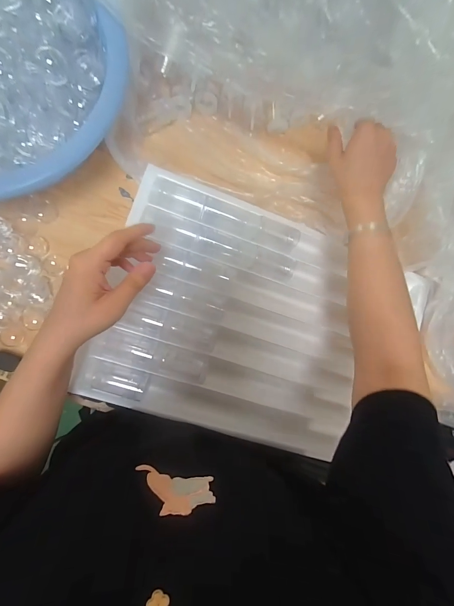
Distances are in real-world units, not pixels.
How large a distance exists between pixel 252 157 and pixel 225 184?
0.072m

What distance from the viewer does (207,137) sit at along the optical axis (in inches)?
17.53

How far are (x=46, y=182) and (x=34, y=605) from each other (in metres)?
0.539

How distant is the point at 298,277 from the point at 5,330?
0.412m

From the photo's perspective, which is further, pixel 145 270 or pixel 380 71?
pixel 380 71

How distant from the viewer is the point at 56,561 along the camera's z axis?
1.324 ft

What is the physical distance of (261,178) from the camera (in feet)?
1.447

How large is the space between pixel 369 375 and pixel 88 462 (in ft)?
1.508

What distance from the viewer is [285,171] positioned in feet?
1.492

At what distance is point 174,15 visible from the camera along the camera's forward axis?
30.3cm

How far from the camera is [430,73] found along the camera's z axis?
0.356m

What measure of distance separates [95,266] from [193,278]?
16.4 centimetres

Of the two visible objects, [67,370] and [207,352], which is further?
[207,352]

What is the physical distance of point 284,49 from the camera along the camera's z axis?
0.388 metres

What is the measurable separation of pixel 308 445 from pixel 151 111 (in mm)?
544

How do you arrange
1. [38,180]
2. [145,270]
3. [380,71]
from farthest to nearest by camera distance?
[380,71] > [38,180] > [145,270]

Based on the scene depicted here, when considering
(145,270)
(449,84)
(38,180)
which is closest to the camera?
(145,270)

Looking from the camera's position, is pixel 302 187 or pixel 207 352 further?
pixel 302 187

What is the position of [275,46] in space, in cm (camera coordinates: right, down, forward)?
(6.6, -35.1, 38.5)

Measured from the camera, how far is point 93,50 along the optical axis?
0.337 metres

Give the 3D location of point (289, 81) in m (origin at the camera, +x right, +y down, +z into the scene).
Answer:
(0.092, -0.326, 0.415)

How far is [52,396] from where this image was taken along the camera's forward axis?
0.937ft

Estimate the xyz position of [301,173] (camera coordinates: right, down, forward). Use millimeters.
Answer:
(121, -209, 454)
